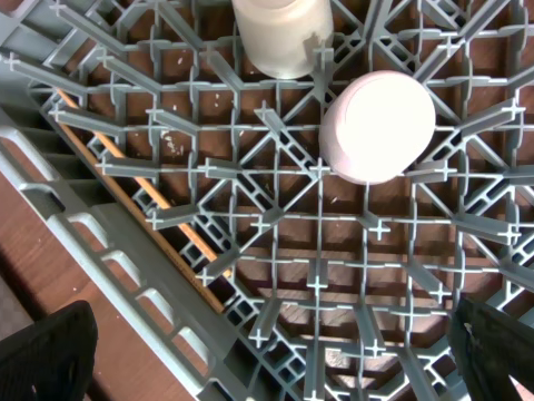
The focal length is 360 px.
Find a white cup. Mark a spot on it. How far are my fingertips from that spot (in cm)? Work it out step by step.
Where the fingertips would meet: pixel (266, 331), depth ≈ 9.5 cm
White cup: pixel (377, 126), depth ≈ 20.7 cm
Forward = object depth - fingertip depth = 20.7 - 9.5 = 11.2 cm
Right of the fingertips ≈ 6.4 cm
Down from the fingertips ≈ -7.6 cm
Straight-line distance = √(forward² + right² + down²) = √(11.2² + 6.4² + (-7.6)²) = 15.0 cm
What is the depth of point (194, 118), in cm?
32.1
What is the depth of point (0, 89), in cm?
31.3
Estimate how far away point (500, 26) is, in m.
0.28
